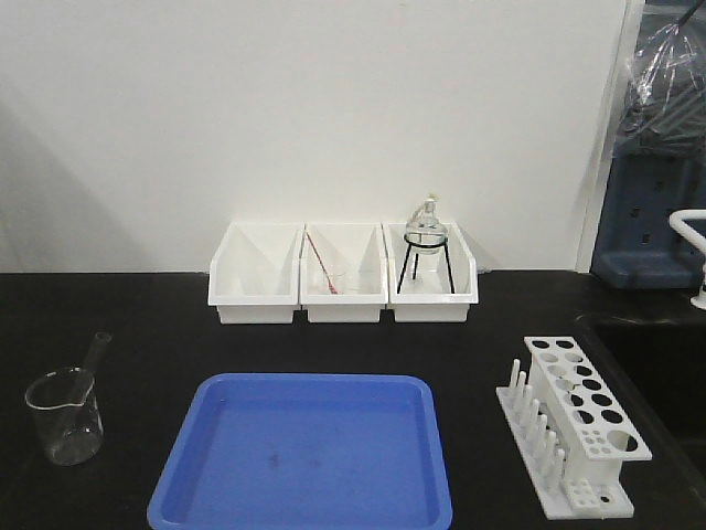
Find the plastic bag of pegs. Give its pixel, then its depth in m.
(665, 114), 0.956 m
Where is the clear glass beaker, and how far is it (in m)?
(75, 420), 0.709 m
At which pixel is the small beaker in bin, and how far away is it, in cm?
(331, 281), 106.1 cm
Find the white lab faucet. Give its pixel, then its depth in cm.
(678, 219), 95.0 cm
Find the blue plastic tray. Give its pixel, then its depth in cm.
(243, 440), 72.9 cm
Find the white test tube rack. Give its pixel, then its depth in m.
(576, 432), 0.615 m
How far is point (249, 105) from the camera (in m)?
1.030
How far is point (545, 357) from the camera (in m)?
0.750
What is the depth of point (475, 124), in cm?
104.8
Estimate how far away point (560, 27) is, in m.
0.982
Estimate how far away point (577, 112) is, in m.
1.043
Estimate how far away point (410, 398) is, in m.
0.786
